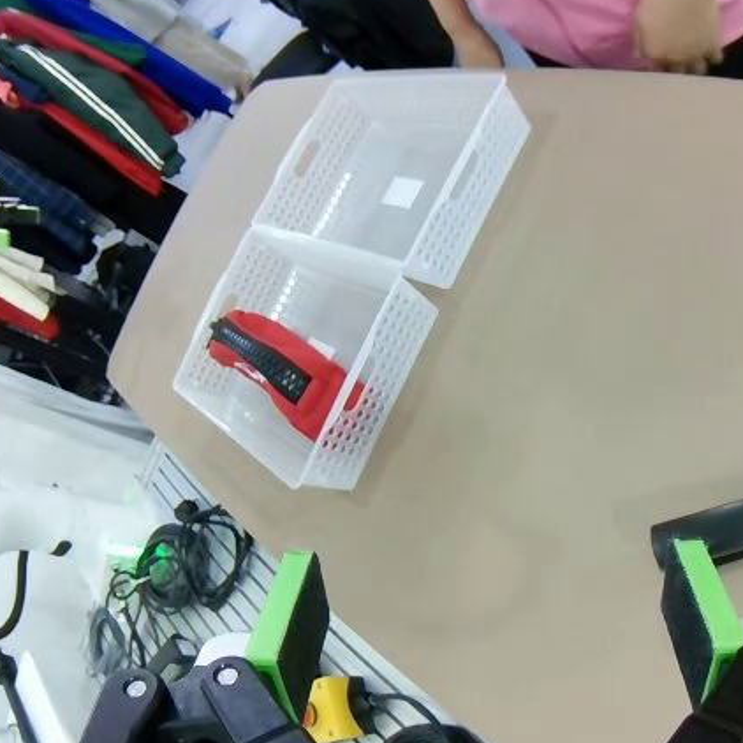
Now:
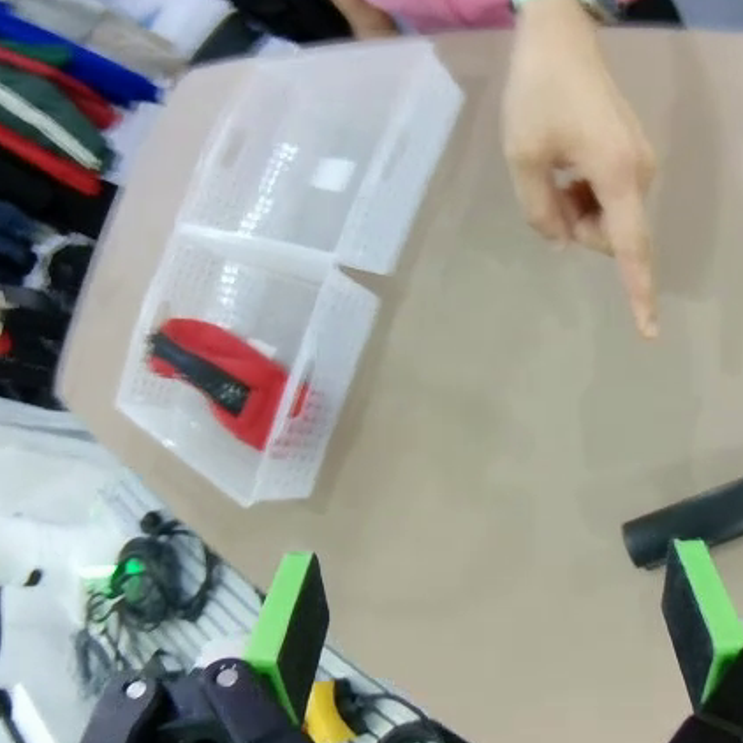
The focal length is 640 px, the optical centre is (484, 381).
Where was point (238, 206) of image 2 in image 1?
[308, 213]
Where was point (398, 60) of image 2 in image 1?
[472, 90]
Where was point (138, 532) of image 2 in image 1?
[172, 519]
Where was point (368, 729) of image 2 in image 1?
[376, 729]
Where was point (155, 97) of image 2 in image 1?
[224, 107]
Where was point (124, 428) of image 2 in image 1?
[172, 414]
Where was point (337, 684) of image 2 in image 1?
[351, 681]
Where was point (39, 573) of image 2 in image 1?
[68, 544]
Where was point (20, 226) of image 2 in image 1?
[82, 216]
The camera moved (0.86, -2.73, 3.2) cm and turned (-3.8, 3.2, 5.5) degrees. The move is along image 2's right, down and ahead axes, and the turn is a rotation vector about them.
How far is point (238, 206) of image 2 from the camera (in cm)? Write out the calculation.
Match in image 1: (308, 213)
Lens distortion: too large to triangulate
Depth: about 69.7 cm
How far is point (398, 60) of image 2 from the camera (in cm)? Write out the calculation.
Match in image 1: (472, 90)
Lens distortion: too large to triangulate
Depth: about 55.2 cm
